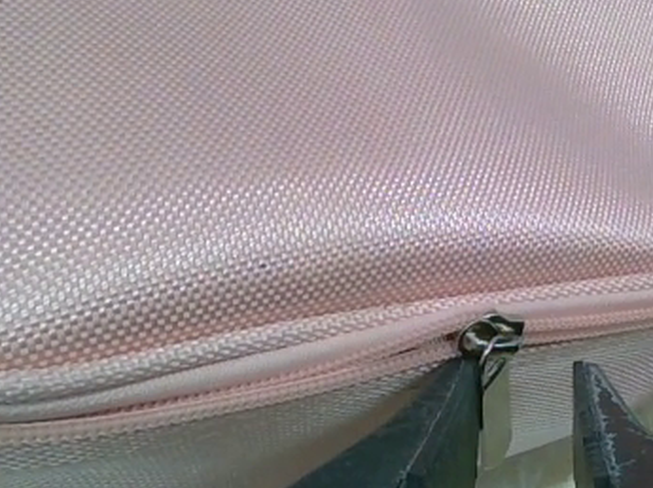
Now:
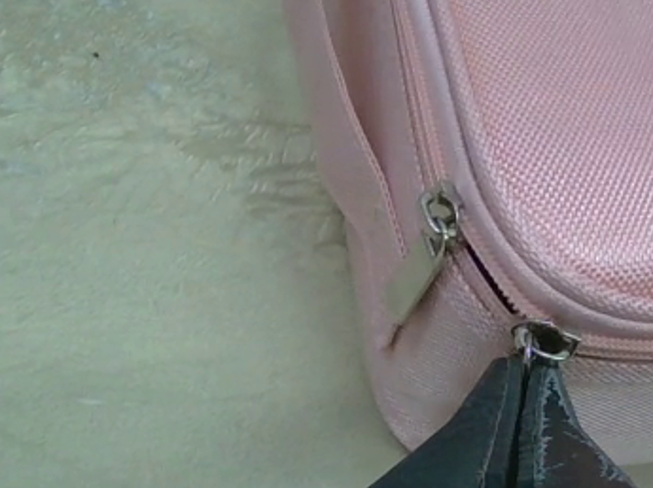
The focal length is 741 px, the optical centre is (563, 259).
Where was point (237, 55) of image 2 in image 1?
out of view
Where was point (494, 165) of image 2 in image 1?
out of view
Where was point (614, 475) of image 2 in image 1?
on the gripper
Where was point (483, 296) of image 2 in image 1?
out of view
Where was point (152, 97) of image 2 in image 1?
out of view
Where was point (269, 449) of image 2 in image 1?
out of view
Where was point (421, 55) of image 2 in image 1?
out of view
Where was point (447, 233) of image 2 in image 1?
out of view
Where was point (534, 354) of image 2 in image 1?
moved
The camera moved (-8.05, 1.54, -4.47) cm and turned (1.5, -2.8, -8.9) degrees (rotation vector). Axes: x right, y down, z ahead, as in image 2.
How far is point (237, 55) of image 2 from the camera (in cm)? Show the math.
Same point in image 1: out of view, so can't triangulate
Depth by eye ≈ 26.0 cm
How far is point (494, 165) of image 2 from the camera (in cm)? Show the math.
Same point in image 1: out of view, so can't triangulate
Depth by eye ≈ 14.4 cm
